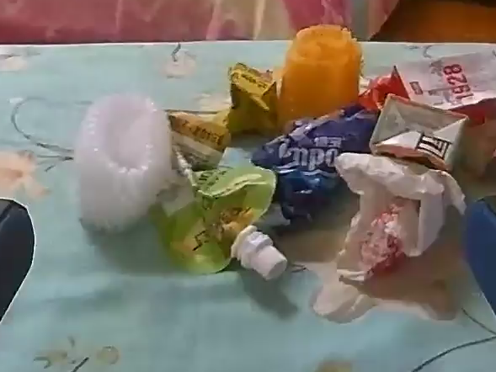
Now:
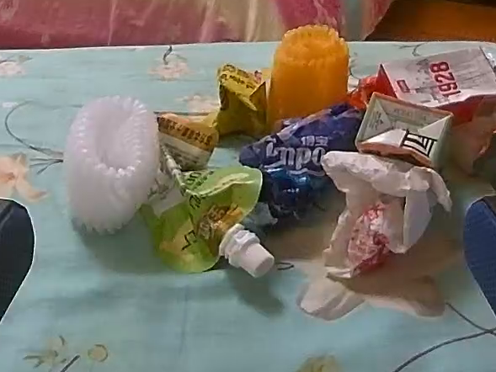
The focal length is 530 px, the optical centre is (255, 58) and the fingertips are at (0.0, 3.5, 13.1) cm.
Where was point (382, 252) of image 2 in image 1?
[396, 255]
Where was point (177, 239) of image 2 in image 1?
[188, 239]
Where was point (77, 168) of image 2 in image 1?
[87, 166]
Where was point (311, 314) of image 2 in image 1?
[323, 317]
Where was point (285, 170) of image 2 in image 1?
[299, 171]
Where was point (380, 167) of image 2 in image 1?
[395, 170]
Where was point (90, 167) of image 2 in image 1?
[101, 166]
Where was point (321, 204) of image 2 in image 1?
[334, 206]
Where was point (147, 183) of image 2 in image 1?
[159, 182]
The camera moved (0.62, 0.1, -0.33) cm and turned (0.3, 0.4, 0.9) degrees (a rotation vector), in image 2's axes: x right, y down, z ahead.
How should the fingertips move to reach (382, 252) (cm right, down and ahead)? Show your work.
Same point in image 1: (396, 255)
Lens distortion: too large to triangulate
Estimated depth: about 27.4 cm
Right of the camera: about 7.1 cm
Down from the camera: about 10.7 cm
From the fingertips = (right, down, depth) - fingertips = (7.1, 10.7, 27.4) - (0.0, 3.5, 13.1) = (7.1, 7.2, 14.3) cm
Between the fingers? no
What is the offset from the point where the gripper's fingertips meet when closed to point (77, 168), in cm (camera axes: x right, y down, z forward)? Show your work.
Same point in image 1: (87, 166)
Lens distortion: too large to triangulate
Estimated depth: about 29.0 cm
Right of the camera: about -10.3 cm
Down from the camera: about 6.4 cm
From the fingertips = (right, down, depth) - fingertips = (-10.3, 6.4, 29.0) - (0.0, 3.5, 13.1) = (-10.3, 2.9, 15.9) cm
Between the fingers? no
